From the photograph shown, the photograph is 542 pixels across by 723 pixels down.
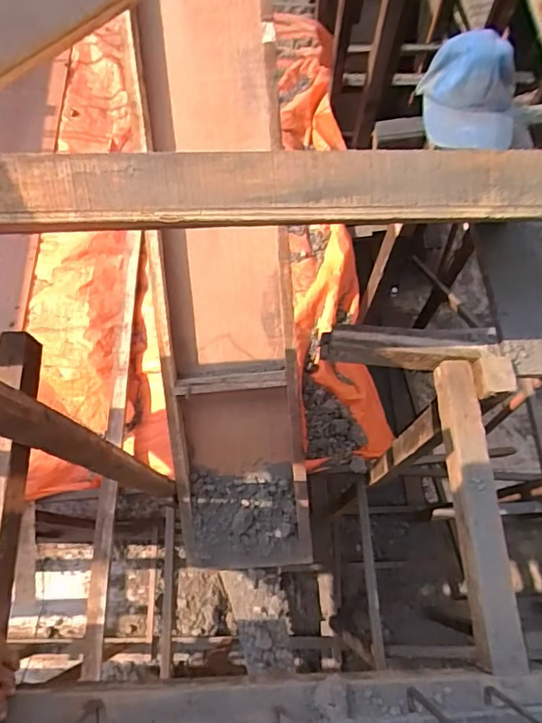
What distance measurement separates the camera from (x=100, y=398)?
192.2 cm

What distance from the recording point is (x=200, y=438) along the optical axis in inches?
63.27

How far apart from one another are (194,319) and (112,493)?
0.71m

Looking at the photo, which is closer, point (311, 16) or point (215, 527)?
point (215, 527)

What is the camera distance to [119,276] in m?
2.14

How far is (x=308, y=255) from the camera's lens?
207.9 cm

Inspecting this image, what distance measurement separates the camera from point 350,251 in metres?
2.05

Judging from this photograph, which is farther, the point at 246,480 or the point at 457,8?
the point at 457,8

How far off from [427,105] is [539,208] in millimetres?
463

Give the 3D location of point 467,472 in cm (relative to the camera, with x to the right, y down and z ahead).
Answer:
(29.6, 16.8, 77.9)

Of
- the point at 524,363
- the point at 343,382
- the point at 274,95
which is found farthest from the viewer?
the point at 343,382

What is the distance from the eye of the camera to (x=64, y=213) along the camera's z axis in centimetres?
53.8

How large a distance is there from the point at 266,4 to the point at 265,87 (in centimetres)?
34.5

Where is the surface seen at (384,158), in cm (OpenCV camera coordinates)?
(11.6, -20.7, 52.9)

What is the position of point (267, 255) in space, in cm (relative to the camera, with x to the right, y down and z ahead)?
(-1.0, -29.8, 145.8)

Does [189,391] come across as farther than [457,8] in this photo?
No

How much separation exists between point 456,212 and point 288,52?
2123 millimetres

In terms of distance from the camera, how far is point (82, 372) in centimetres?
192.9

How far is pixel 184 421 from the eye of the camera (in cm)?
158.0

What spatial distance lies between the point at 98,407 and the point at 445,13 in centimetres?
227.7

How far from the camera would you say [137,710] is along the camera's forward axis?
25.85 inches

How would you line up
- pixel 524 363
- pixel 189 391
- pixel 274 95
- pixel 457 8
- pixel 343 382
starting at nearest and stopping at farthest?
pixel 524 363 < pixel 274 95 < pixel 189 391 < pixel 343 382 < pixel 457 8

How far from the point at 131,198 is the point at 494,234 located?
0.63 metres
